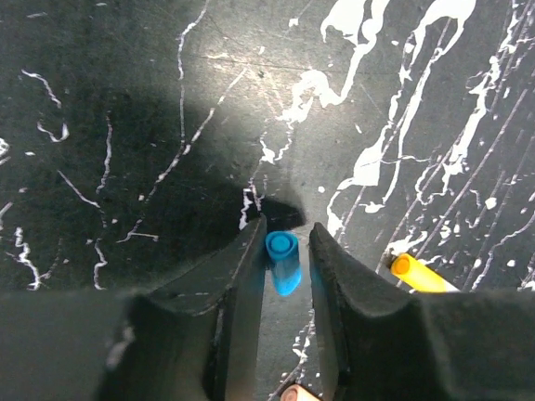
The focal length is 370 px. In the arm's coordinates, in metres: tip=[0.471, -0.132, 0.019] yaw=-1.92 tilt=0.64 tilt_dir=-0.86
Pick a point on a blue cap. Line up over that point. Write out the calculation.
Blue cap: pixel (281, 243)
Where the gripper would land: (286, 227)
Offset right in the picture ≈ -0.005 m
Offset up in the picture ≈ 0.000 m
Picture right, in the arm's axes = (cos(yaw), sin(yaw)) = (cos(-1.92), sin(-1.92)) = (-0.342, -0.940)
Picture up, in the arm's axes = (-sin(yaw), cos(yaw)) = (0.940, -0.342)
Move = offset right × picture right + offset up × picture up = -0.005 × (-0.342, -0.940) + 0.000 × (0.940, -0.342) = (0.002, 0.005) m
Goal = tip + move = (0.471, -0.132) + (0.002, 0.005) = (0.473, -0.127) m
Length of the move = √(0.002² + 0.005²) = 0.005 m
Lined up already (within 0.02 m)? 0.005 < 0.02, so yes
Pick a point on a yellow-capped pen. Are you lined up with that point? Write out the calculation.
Yellow-capped pen: pixel (407, 268)
Where the gripper would land: (286, 227)
Offset right in the picture ≈ 0.060 m
Offset up in the picture ≈ -0.029 m
Picture right, in the arm's axes = (cos(yaw), sin(yaw)) = (cos(-1.92), sin(-1.92)) = (-0.342, -0.940)
Picture up, in the arm's axes = (-sin(yaw), cos(yaw)) = (0.940, -0.342)
Move = offset right × picture right + offset up × picture up = 0.060 × (-0.342, -0.940) + (-0.029) × (0.940, -0.342) = (-0.048, -0.046) m
Goal = tip + move = (0.471, -0.132) + (-0.048, -0.046) = (0.423, -0.178) m
Length of the move = √((-0.048)² + (-0.046)²) = 0.066 m
Lined up (within 0.02 m)? 0.066 ≥ 0.02, so no
